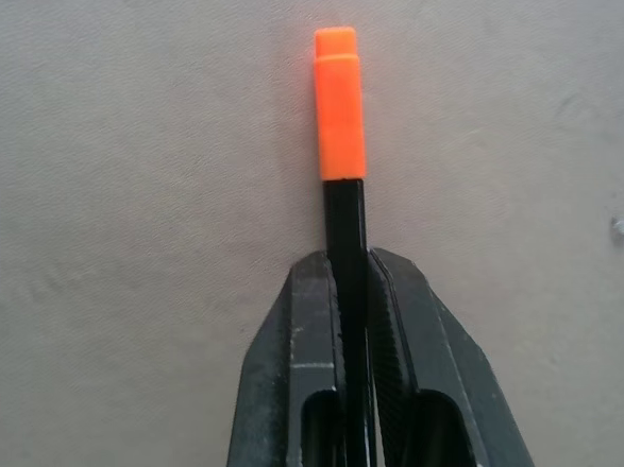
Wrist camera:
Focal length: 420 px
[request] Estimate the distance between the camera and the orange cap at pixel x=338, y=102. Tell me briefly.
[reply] 9.8 centimetres or so.
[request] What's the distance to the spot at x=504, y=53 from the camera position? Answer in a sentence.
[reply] The depth is 10.5 centimetres.
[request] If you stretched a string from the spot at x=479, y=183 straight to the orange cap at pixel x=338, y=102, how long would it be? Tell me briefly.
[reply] Close to 4.2 centimetres.
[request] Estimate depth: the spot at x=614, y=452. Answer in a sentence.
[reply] I'd estimate 12.0 centimetres.
